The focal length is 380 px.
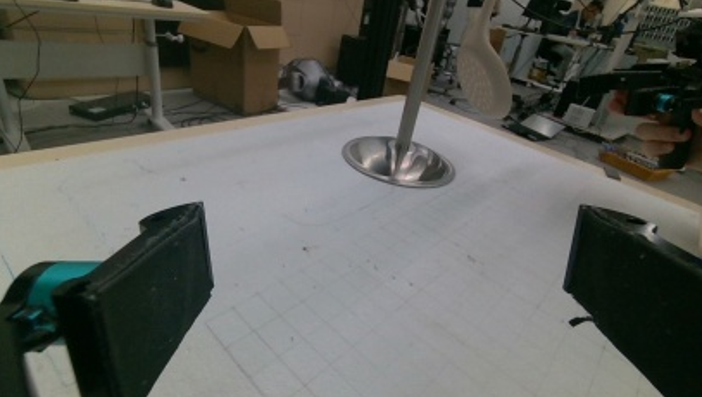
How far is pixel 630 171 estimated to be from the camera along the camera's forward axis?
2685mm

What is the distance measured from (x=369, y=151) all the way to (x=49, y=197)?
1.121ft

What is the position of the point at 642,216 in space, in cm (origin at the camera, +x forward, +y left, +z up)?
(47.8, -37.5, -2.3)

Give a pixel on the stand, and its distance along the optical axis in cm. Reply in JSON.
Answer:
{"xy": [399, 161], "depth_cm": 47.8}

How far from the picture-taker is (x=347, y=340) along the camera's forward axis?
235 mm

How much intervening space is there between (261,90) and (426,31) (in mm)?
2101

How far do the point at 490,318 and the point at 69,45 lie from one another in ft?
6.584

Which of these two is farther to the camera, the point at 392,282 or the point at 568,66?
the point at 568,66

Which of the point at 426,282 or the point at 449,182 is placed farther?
the point at 449,182

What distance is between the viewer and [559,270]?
342mm

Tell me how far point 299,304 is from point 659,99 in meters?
0.416

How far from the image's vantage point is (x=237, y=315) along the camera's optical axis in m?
0.239

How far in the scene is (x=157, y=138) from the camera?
44.0 cm

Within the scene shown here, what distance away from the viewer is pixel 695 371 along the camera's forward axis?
61mm

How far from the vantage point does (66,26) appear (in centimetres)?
174.1

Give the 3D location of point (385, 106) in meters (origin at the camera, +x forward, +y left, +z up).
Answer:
(0.728, -0.067, 0.179)

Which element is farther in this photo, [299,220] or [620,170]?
[620,170]

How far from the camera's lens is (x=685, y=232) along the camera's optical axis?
0.460m
